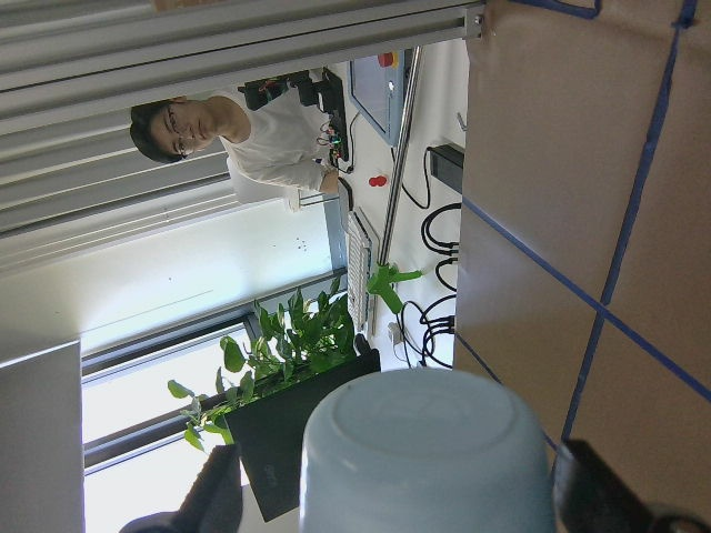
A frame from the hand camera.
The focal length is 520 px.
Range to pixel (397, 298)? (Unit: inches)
42.4 inches
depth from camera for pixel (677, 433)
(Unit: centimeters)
45.0 centimeters
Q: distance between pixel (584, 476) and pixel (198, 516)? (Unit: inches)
3.6 inches
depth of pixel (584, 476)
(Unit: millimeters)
126 millimeters
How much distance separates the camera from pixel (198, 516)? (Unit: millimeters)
110 millimeters
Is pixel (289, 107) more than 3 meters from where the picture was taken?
No
